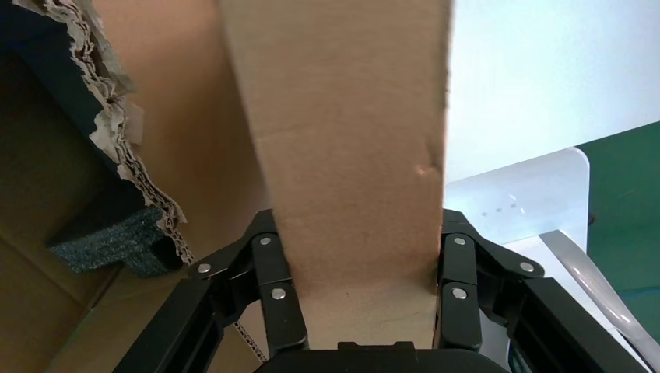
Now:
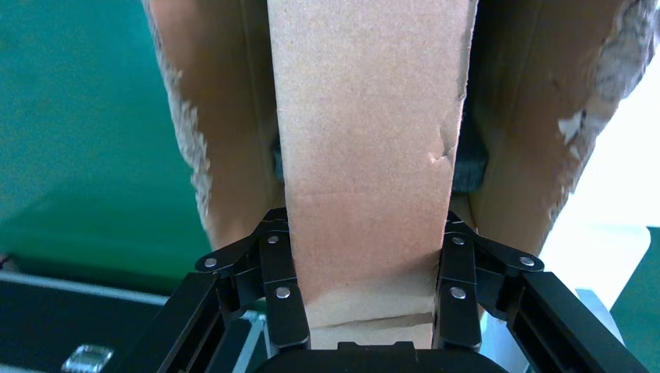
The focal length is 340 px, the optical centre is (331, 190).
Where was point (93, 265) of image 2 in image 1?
out of view
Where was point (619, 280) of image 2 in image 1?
[577, 211]
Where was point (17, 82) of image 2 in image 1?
out of view
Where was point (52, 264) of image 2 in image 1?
out of view
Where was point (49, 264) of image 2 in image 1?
out of view
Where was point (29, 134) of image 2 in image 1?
out of view
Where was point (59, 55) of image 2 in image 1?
out of view
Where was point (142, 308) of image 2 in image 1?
out of view
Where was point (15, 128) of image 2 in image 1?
out of view
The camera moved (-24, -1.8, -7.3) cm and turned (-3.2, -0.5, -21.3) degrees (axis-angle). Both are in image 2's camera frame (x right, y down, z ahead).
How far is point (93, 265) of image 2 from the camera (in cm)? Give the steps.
In image 1: out of view, so can't triangulate
Depth by eye ≈ 201.8 cm
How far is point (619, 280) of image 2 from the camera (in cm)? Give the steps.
In image 1: (577, 211)
Lens distortion: small
With the camera's turn undone = (577, 211) rotated by (3.2, 0.5, 21.3) degrees = (558, 281)
Shift in x = 558 - 619 = -61 px
Pixels from centre = 558 - 331 = 227 px
Depth = (focal length × move right - pixels from centre × move ahead) / shift = (340 × (-24) - 227 × (-7.3)) / (-61) = (-8160 - (-1657.1)) / (-61) = -6502.9 / (-61) = 106.6 cm
